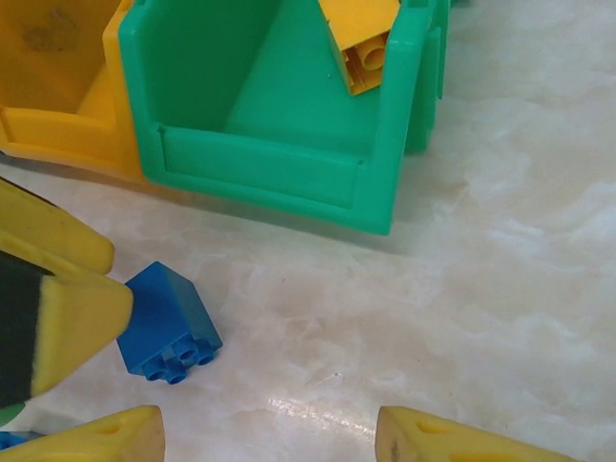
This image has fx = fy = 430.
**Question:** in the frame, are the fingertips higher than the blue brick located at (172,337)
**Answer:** no

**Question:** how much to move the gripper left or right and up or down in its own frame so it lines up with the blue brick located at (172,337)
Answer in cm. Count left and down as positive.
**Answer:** 3.9, 2.9

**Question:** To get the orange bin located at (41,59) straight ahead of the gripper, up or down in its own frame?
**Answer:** up

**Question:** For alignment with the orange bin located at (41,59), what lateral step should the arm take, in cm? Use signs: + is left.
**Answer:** 13.9

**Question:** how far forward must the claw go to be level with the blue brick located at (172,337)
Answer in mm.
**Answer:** 75

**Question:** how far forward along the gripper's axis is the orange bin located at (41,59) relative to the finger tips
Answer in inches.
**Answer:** 8.8

